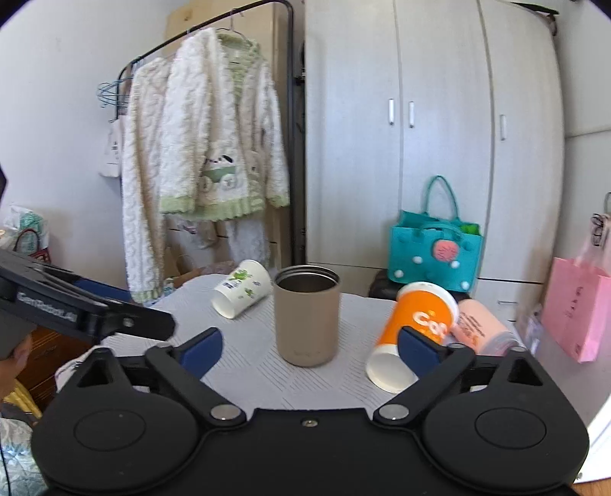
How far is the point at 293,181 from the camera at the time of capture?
3.454 feet

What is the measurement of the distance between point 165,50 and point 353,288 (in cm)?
132.8

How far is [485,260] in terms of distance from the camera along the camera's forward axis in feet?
3.114

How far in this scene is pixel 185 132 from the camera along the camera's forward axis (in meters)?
0.645

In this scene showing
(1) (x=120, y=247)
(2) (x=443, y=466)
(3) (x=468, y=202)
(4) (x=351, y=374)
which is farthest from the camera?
(1) (x=120, y=247)

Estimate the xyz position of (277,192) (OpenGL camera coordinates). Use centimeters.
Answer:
(-10.9, 27.0, -100.6)

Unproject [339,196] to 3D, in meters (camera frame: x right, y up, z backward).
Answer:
(0.116, 0.257, -1.024)

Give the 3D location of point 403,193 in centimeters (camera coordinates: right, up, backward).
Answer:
(34.3, 26.0, -95.5)

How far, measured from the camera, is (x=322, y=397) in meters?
0.275

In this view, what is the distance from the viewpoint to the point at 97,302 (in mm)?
117

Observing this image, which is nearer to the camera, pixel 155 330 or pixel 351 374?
pixel 155 330

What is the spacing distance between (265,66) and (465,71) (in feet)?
2.392

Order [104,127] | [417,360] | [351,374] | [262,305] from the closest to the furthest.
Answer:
[417,360]
[351,374]
[262,305]
[104,127]

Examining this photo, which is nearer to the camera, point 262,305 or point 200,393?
point 200,393

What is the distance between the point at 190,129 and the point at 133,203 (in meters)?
0.352

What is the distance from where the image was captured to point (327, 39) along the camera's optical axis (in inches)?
31.86

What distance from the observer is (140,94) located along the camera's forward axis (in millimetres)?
727

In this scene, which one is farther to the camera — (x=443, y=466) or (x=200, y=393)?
(x=200, y=393)

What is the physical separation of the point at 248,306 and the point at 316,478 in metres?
0.403

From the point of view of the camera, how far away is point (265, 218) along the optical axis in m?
1.187

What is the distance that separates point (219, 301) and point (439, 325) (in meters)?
0.308

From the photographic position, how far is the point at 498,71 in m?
0.679

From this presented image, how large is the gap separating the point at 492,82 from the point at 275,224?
1.094 metres
